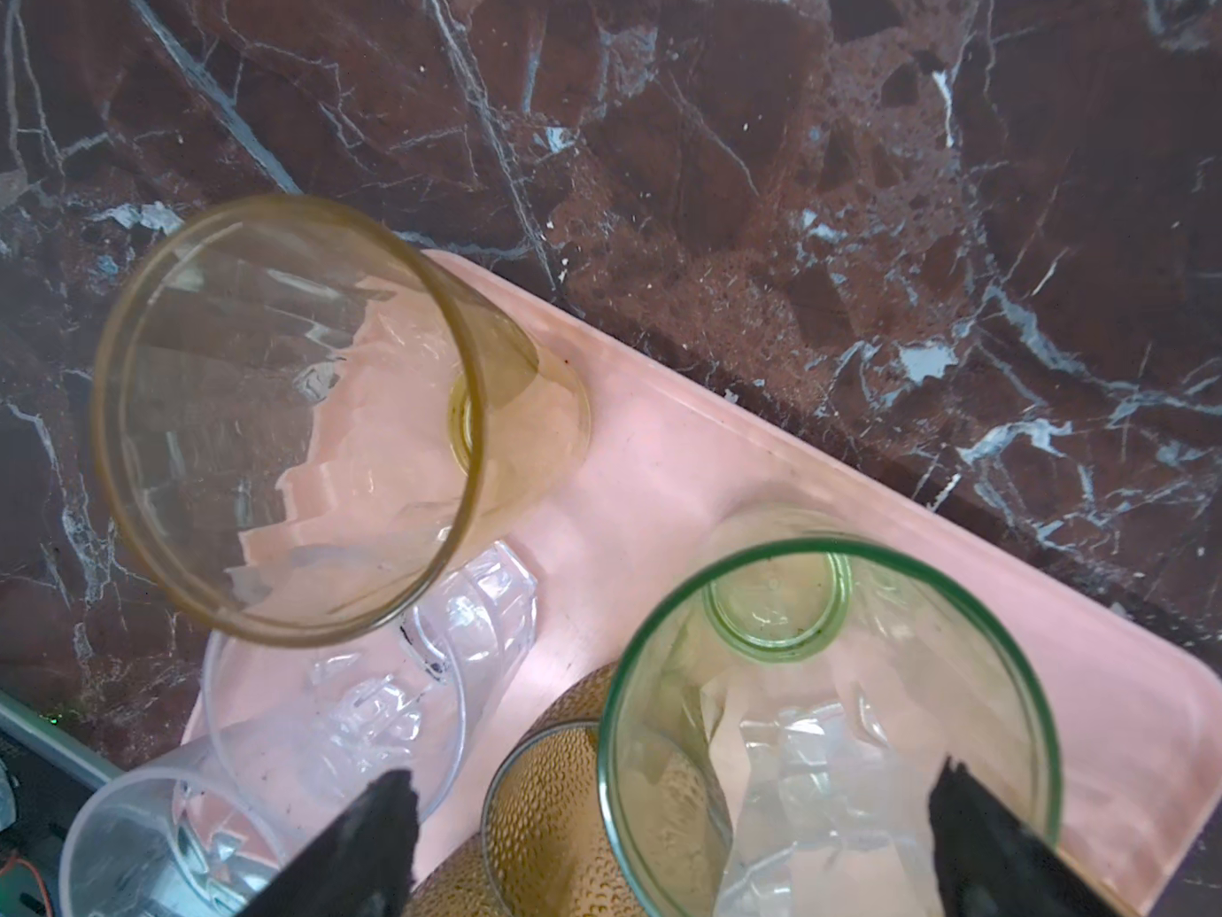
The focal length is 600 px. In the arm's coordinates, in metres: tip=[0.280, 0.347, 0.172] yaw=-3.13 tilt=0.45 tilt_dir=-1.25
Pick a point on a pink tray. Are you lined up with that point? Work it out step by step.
Pink tray: pixel (680, 454)
Going straight down, the gripper lands at: (714, 568)
Gap right in the picture ≈ -0.014 m
Gap up in the picture ≈ 0.045 m
Picture right, in the arm's axes = (cos(yaw), sin(yaw)) = (cos(-3.13), sin(-3.13)) = (-1.000, -0.012)
Picture up, in the arm's axes = (-sin(yaw), cos(yaw)) = (0.012, -1.000)
Move = gap right * picture right + gap up * picture up = -0.014 * (-1.000, -0.012) + 0.045 * (0.012, -1.000) = (0.015, -0.045) m
Target = tip + move = (0.280, 0.347) + (0.015, -0.045) = (0.295, 0.302) m
Distance to move = sqrt(0.015^2 + (-0.045)^2) = 0.047 m
Lined up (within 0.02 m)? 0.047 >= 0.02, so no
